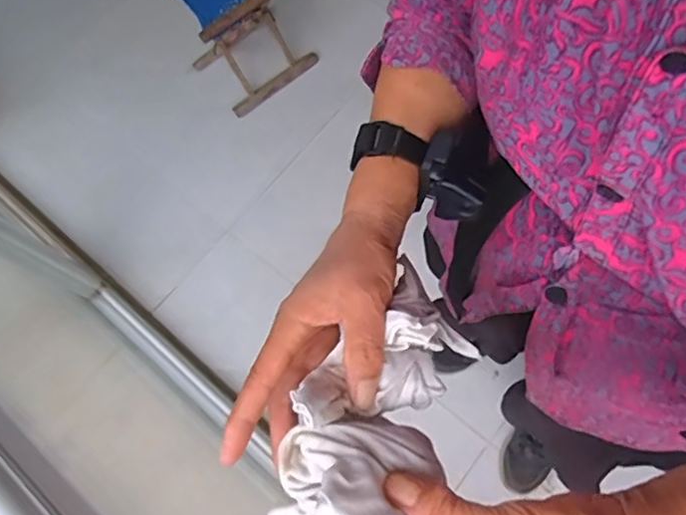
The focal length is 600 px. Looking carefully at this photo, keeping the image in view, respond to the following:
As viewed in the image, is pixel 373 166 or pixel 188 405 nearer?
pixel 373 166

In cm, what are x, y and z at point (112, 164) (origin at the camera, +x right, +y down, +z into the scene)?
(-66.5, -26.7, 171.4)

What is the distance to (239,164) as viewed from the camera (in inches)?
68.99

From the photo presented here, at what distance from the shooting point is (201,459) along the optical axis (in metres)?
1.502

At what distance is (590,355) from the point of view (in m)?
0.420

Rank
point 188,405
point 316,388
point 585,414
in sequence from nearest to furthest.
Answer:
point 316,388, point 585,414, point 188,405

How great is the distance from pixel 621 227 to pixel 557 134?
0.064 m

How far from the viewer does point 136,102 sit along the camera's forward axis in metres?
1.679

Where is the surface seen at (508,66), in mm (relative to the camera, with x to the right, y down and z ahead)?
(92, -107, 329)

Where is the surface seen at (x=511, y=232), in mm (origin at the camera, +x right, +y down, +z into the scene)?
(122, -18, 435)

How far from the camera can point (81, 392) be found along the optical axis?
1.522 metres

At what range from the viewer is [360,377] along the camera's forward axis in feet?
1.085

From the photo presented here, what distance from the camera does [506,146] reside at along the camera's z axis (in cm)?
36.4

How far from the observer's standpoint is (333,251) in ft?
1.219

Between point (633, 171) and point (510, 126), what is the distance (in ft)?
0.283

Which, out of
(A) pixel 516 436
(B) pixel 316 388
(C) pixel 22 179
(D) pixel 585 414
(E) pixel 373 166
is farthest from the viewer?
(C) pixel 22 179

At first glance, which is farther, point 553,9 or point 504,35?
point 504,35

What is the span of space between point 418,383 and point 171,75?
155.9cm

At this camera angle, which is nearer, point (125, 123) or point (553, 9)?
point (553, 9)

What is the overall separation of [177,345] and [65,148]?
703 millimetres

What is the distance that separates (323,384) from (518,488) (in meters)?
1.097

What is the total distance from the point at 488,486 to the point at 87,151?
1.388 meters

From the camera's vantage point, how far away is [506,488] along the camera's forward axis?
129.3 centimetres
